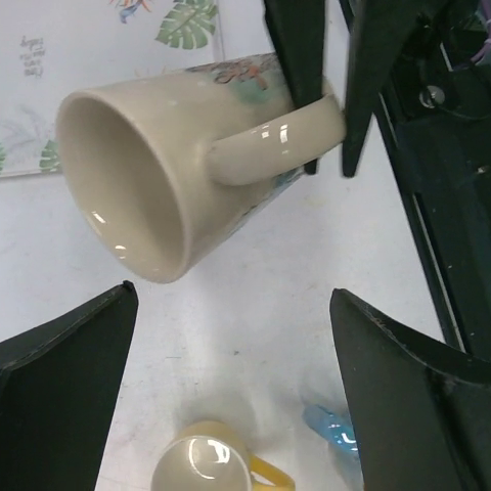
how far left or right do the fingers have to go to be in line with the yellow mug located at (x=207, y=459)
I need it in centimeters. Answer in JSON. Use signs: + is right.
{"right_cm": -3.3}
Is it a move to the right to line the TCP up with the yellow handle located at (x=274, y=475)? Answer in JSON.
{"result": true}
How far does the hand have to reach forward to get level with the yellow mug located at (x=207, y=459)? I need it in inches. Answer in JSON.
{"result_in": 0.4}
